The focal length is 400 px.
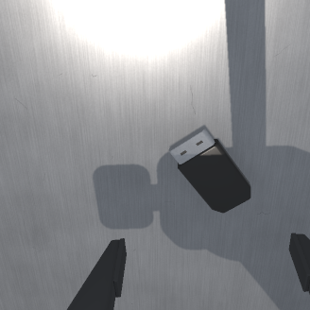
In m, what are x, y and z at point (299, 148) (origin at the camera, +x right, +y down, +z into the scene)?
(0.076, -0.003, 0.206)

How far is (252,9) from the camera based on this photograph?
0.568 feet

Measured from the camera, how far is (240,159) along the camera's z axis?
0.690ft

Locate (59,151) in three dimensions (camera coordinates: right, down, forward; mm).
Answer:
(-50, -2, 213)

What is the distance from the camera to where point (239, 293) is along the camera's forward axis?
0.857ft

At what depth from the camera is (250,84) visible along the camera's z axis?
0.190 meters

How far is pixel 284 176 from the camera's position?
214 millimetres

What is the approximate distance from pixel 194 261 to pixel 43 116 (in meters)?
0.126

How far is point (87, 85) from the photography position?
0.194 m

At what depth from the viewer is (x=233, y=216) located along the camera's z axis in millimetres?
230

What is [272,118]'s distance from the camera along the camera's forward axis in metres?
0.198

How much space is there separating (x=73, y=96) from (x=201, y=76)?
64 mm

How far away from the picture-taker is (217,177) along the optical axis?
207mm

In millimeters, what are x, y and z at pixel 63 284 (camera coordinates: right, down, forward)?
(-60, 85, 263)

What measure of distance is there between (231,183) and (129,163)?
0.055 metres
